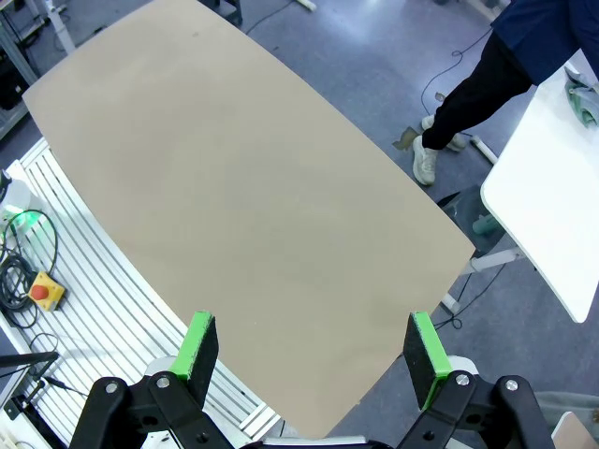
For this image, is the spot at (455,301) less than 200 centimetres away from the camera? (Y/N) Y
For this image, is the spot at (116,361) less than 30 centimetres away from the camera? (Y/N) N
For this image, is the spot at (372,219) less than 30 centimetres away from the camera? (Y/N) N
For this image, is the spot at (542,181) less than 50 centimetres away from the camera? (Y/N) N
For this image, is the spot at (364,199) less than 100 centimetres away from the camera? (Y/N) Y
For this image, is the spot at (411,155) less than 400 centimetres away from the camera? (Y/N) Y
